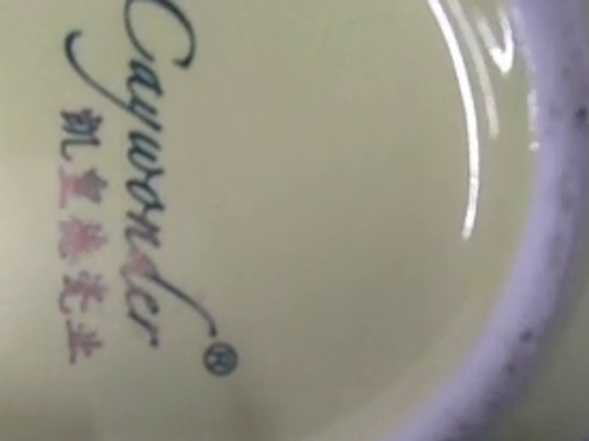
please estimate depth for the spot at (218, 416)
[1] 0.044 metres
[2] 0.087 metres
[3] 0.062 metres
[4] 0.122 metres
3
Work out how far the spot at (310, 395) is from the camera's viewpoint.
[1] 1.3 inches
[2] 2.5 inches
2
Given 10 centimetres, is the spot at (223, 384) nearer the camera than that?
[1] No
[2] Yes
2
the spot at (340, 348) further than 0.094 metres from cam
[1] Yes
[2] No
2
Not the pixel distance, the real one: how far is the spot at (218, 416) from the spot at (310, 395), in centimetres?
0.7 centimetres.
